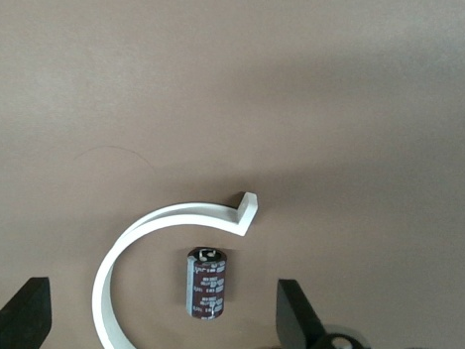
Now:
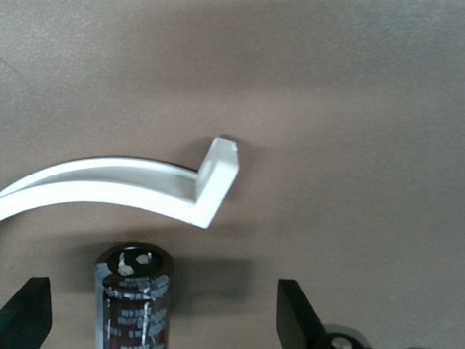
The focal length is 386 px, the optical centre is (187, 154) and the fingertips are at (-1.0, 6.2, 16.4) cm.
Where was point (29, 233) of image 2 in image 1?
[149, 243]
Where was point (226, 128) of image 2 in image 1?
[251, 187]
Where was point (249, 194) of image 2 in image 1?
[266, 220]
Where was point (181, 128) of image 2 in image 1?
[229, 187]
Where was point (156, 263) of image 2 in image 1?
[217, 256]
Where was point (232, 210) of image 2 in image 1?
[256, 228]
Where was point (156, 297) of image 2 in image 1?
[219, 271]
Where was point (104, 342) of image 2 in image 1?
[193, 296]
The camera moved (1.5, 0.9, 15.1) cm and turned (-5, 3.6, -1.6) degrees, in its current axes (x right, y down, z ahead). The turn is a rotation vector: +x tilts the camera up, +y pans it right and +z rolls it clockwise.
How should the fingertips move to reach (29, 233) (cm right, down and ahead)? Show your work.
Same point in image 1: (149, 243)
Lens distortion: small
Without the rotation = (149, 243) rotated by (5, -3.6, 1.6) degrees = (123, 207)
Shift in x = 123 − 29 = 94 px
Pixels from centre = 123 − 187 = -64 px
Depth = (focal length × move right − pixels from centre × move ahead) / shift = (386 × 1.5 − (-64) × 15.1) / 94 = (579 − (-966.4)) / 94 = 1545.4 / 94 = 16.4 cm
Right of the camera = (x − centre x) × depth / focal length = (29 − 187) × 16.4 / 386 = -6.7 cm
Down from the camera = (y − centre y) × depth / focal length = (233 − 154) × 16.4 / 386 = 3.4 cm
Offset = (right, down, depth) − fingertips = (-6.7, 3.4, 16.4) − (-1.0, 6.2, 16.4) = (-5.7, -2.8, 0.0) cm
Between the fingers? no
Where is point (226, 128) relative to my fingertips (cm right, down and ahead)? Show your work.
Same point in image 1: (251, 187)
Lens distortion: small, but there's too little parallax to triangulate reliably
Depth ≈ 14.5 cm
Right of the camera = (x − centre x) × depth / focal length = (226 − 187) × 14.5 / 386 = 1.5 cm
Down from the camera = (y − centre y) × depth / focal length = (128 − 154) × 14.5 / 386 = -1.0 cm
Offset = (right, down, depth) − fingertips = (1.5, -1.0, 14.5) − (-1.0, 6.2, 16.4) = (2.5, -7.2, -1.9) cm
Between the fingers? no
